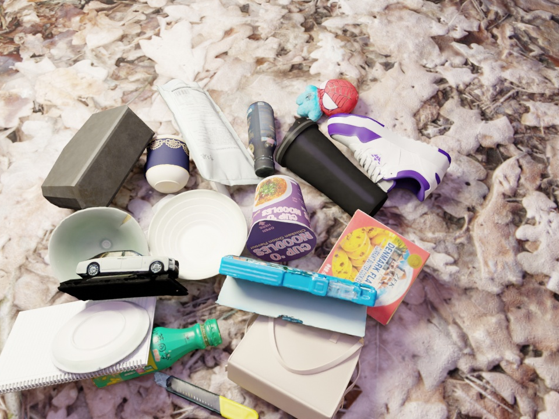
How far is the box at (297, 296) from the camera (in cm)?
85.2
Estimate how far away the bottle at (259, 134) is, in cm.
106.3
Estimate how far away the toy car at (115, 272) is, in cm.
88.0
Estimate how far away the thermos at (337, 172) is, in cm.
100.1
